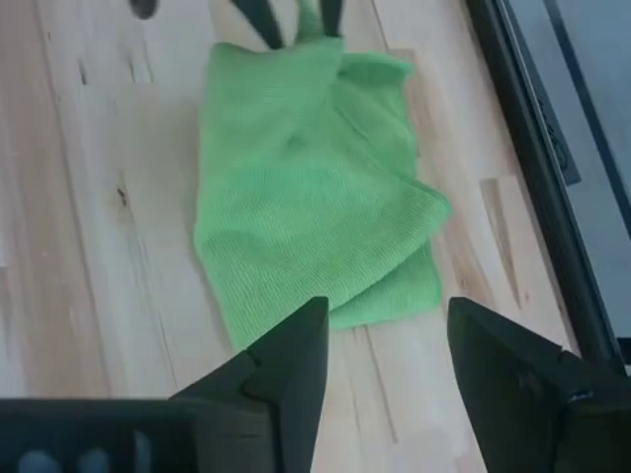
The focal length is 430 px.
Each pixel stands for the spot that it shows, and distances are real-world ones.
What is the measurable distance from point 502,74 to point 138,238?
309 millimetres

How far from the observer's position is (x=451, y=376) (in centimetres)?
28.3

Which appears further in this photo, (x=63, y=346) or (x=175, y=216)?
(x=175, y=216)

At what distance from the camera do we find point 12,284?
225mm

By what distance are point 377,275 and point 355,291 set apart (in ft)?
0.058

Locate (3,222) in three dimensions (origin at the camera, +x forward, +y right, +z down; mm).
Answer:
(230, -159, -7)

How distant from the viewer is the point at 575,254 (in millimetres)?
319

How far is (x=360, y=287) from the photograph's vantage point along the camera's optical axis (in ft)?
0.866

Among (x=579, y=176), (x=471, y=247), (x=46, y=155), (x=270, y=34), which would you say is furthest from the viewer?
(x=579, y=176)

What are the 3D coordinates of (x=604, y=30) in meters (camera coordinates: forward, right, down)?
(1.818, 1.306, -0.933)

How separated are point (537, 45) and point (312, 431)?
199.4 cm

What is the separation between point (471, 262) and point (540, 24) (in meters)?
1.858

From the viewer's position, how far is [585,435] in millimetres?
51

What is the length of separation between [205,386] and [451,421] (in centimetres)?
25.9

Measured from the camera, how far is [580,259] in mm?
320

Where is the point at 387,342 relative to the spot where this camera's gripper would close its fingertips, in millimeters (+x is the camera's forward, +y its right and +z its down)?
(168, 28, 50)

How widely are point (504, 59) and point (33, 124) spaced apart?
0.339 metres

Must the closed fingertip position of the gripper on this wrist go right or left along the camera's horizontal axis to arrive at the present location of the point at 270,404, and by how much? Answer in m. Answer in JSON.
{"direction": "left", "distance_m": 0.025}

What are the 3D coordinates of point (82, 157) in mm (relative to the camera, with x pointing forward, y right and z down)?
(248, -130, -44)

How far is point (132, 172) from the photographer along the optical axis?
254 mm

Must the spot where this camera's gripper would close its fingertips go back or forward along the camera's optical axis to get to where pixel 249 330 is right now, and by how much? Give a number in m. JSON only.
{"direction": "forward", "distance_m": 0.134}

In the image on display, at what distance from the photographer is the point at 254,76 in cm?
23.1

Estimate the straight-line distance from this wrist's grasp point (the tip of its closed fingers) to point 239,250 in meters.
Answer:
0.151

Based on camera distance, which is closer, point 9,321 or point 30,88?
point 9,321

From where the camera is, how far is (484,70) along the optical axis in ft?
1.171

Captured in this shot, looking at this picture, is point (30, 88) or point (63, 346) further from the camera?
point (30, 88)

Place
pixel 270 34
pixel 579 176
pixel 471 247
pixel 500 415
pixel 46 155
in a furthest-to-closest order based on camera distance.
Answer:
pixel 579 176
pixel 471 247
pixel 46 155
pixel 270 34
pixel 500 415
